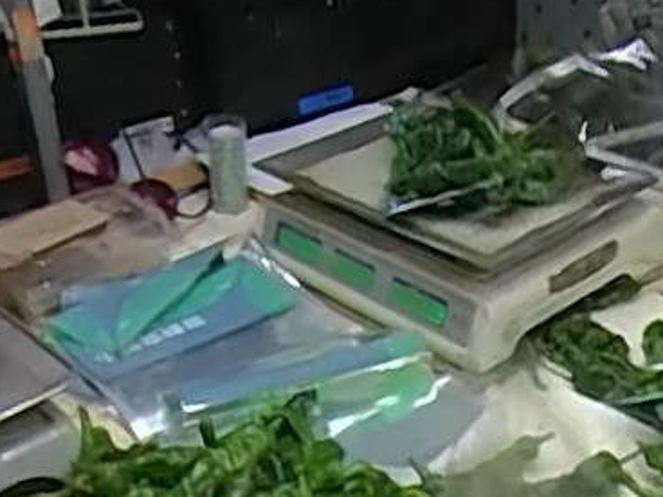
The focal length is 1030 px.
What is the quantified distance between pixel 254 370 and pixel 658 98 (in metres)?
0.432

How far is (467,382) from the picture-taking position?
89.7 centimetres

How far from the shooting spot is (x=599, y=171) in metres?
1.038

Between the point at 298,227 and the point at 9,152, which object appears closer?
the point at 298,227

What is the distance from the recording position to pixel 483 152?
0.942 m

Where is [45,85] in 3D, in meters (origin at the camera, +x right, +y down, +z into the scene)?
(-0.328, -0.187, 1.173)

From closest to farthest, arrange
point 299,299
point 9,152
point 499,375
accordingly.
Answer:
point 499,375 < point 299,299 < point 9,152

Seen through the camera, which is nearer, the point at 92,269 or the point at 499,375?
the point at 499,375

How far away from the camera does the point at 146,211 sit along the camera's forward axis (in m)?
1.089

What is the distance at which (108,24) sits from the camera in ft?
3.845

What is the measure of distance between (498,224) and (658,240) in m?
0.177

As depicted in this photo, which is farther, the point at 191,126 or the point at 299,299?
the point at 191,126

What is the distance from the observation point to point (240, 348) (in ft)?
3.142

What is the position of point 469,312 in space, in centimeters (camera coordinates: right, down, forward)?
(12.1, 5.6, 90.4)

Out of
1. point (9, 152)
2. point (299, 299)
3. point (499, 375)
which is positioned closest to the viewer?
point (499, 375)

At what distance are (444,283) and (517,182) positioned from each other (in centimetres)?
11.8

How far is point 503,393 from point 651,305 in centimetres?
23.8

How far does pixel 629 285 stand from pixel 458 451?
28.7cm

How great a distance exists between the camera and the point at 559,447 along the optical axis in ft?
2.707

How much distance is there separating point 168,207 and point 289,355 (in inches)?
11.45

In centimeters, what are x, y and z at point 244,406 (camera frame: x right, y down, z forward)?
(-7.3, 13.2, 85.8)

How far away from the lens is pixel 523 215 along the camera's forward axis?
95.8 cm

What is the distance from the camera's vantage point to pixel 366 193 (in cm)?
109.7
